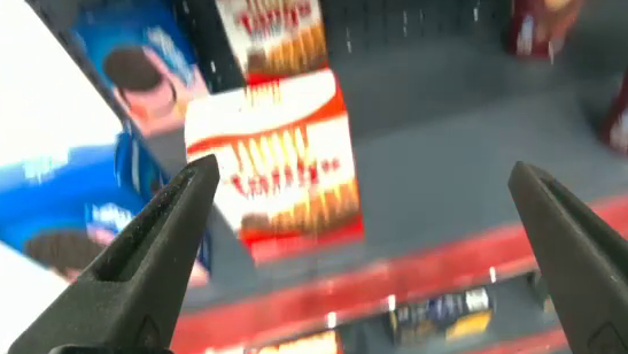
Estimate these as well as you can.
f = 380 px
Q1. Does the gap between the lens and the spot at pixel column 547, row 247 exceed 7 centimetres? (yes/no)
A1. Yes.

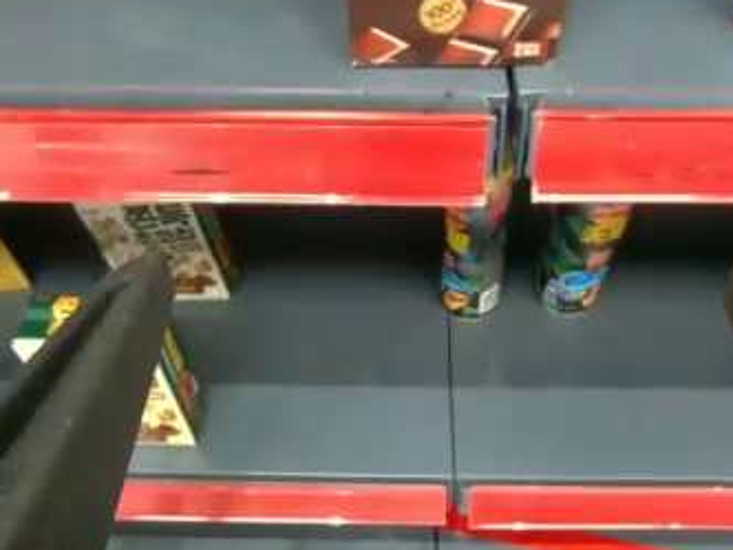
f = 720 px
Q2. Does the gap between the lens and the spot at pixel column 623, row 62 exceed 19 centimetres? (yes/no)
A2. Yes.

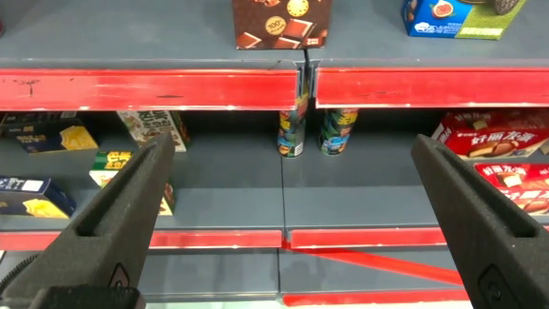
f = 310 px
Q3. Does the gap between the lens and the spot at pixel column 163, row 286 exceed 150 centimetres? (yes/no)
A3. No.

